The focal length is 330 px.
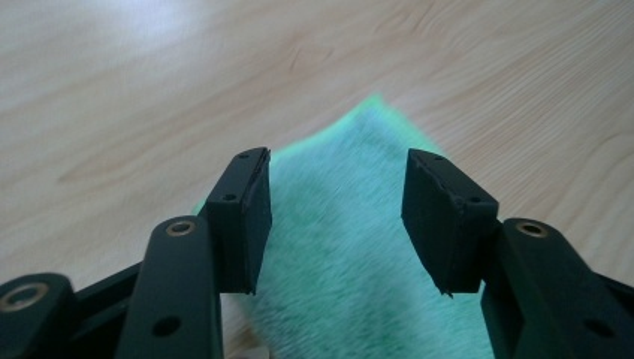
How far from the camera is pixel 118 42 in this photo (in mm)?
177

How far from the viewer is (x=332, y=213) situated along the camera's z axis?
0.493 feet

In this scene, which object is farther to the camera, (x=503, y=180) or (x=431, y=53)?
(x=431, y=53)

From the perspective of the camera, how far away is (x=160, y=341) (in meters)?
0.05

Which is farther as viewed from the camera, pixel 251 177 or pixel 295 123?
pixel 295 123

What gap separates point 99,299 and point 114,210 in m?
0.09

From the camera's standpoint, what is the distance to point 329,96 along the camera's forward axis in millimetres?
184

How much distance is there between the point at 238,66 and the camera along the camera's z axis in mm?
183

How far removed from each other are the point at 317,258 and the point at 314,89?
0.318ft

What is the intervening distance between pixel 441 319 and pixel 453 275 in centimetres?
6.0

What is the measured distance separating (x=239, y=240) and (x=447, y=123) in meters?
0.15

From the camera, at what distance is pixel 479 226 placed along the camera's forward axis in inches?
3.01

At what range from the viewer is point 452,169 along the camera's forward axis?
9.4cm

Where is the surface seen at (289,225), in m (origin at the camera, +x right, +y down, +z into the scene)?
(-0.012, 0.020, 0.144)

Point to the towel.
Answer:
[352,247]

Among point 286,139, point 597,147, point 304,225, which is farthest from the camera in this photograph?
point 597,147

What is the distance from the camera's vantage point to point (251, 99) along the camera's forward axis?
0.17m

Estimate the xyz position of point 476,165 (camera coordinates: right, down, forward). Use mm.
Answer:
(89, -8, 181)
